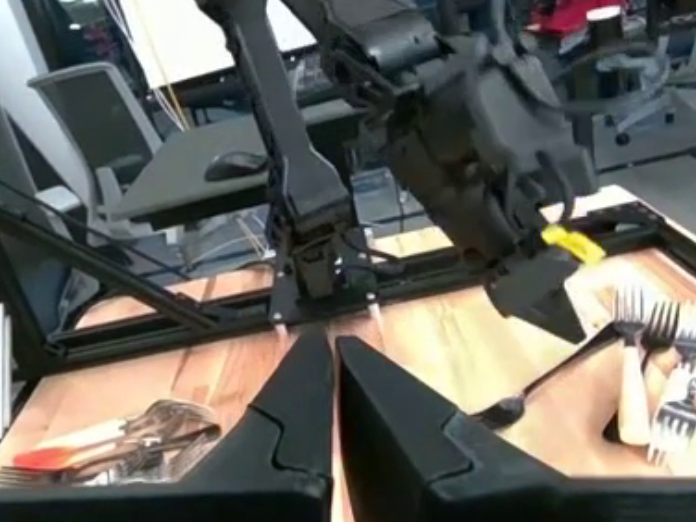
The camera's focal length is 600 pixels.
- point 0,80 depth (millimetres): 3058
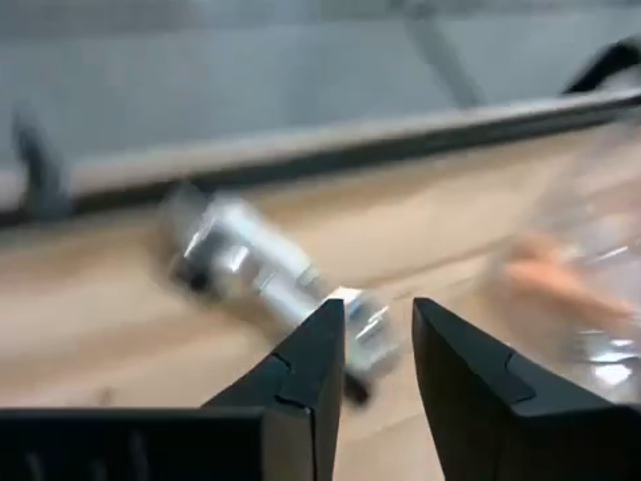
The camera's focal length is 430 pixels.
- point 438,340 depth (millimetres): 82
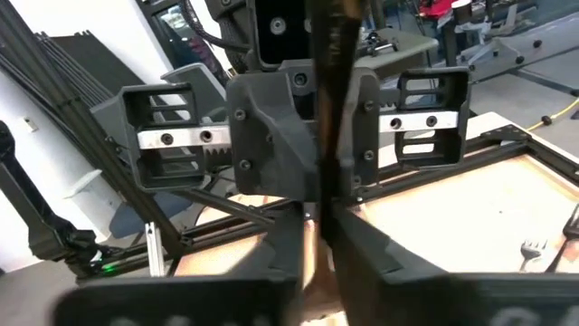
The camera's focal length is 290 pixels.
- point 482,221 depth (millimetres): 444
